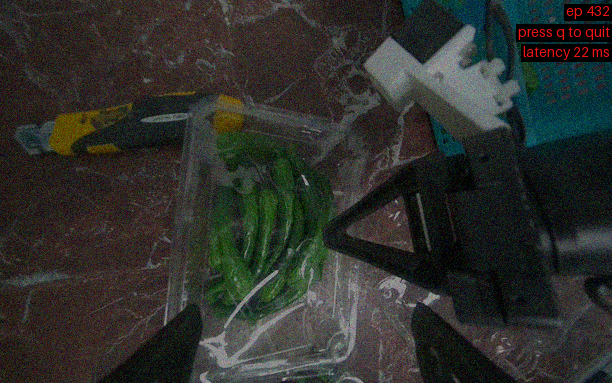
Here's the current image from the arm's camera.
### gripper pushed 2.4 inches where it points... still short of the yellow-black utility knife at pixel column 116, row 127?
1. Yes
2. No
1. Yes

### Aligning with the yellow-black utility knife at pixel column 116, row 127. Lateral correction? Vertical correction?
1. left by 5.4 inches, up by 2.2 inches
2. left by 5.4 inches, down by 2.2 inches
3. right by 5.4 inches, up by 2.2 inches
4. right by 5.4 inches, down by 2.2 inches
1. left by 5.4 inches, up by 2.2 inches

